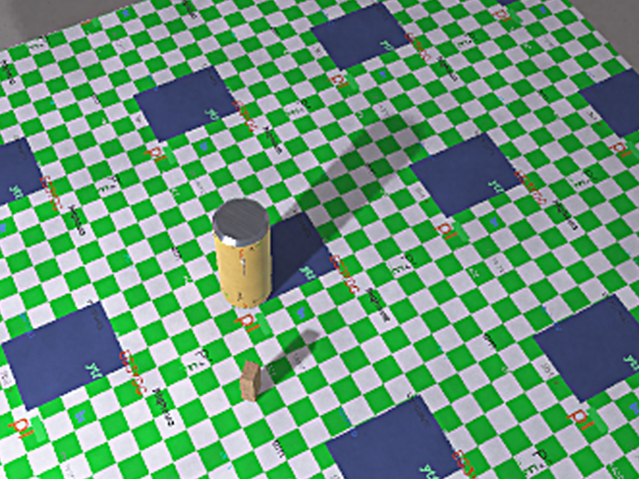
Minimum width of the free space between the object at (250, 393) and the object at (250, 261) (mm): 78mm
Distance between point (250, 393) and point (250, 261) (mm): 126mm
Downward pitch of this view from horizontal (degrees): 59 deg
